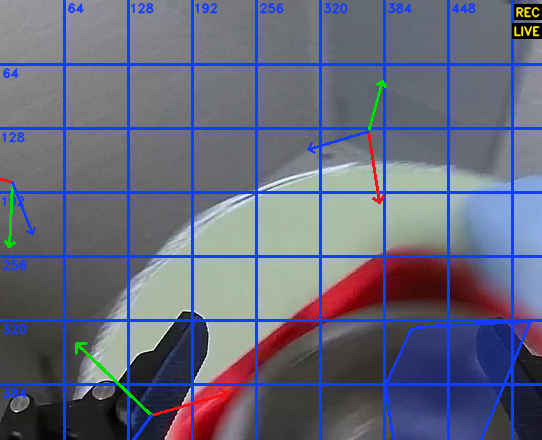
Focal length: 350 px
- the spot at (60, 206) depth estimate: 95.0 cm.
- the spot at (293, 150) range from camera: 150.1 cm.
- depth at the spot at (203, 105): 110.0 cm.
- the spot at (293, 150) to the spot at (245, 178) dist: 25.6 cm.
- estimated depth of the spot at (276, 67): 118.7 cm.
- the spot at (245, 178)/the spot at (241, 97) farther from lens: The spot at (245, 178).
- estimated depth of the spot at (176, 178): 119.7 cm.
